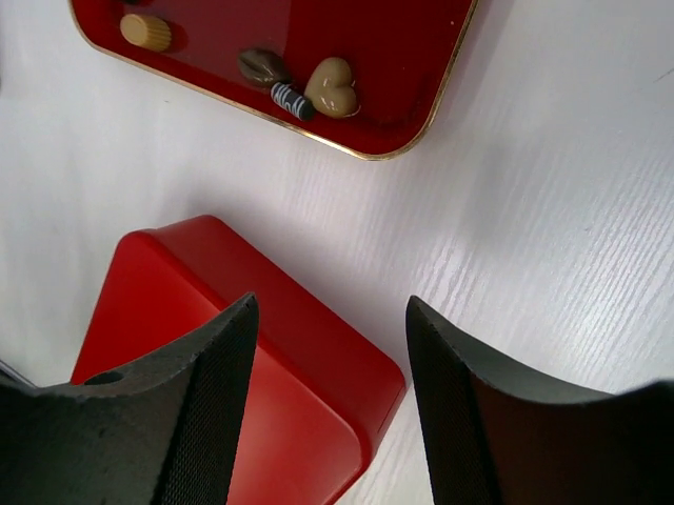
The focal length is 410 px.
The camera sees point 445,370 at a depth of 9.2 centimetres.
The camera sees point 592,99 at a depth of 17.0 centimetres.
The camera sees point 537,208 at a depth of 19.1 centimetres.
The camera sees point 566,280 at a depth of 19.4 centimetres.
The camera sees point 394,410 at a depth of 23.1 centimetres.
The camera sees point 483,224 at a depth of 20.3 centimetres.
